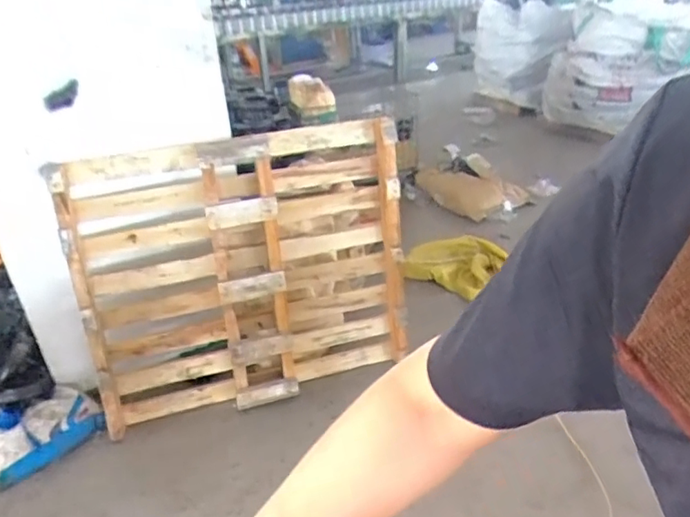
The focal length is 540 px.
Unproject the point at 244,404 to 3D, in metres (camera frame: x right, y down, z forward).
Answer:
(-0.344, 0.500, 1.834)

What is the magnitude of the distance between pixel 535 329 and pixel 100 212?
5.202 feet

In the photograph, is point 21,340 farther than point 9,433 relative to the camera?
Yes

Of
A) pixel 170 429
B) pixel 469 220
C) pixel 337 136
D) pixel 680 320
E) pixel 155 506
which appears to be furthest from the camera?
pixel 469 220

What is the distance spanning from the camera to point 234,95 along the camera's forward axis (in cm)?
254.8

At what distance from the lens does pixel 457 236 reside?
261.4cm

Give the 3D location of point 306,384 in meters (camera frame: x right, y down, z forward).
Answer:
(-0.138, 0.455, 1.934)

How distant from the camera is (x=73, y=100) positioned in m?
1.498

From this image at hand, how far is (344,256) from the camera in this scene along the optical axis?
6.102ft

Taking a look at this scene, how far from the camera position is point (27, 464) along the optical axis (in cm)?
168.3

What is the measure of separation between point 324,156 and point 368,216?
0.410m

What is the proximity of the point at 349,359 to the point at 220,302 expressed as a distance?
1.760ft

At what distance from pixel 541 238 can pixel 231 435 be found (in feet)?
5.056

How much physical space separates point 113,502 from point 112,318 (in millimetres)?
546

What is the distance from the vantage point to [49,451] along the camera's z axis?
5.647 feet

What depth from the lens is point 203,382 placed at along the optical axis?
6.258ft

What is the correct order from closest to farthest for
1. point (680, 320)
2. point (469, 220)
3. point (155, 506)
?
point (680, 320), point (155, 506), point (469, 220)

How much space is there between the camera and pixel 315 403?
1.854 meters

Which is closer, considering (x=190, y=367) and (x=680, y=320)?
(x=680, y=320)

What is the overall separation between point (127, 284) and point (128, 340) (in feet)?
0.607

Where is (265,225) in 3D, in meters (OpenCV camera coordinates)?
(-0.256, -0.107, 1.719)

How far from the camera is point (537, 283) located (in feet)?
1.023

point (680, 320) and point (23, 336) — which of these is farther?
point (23, 336)
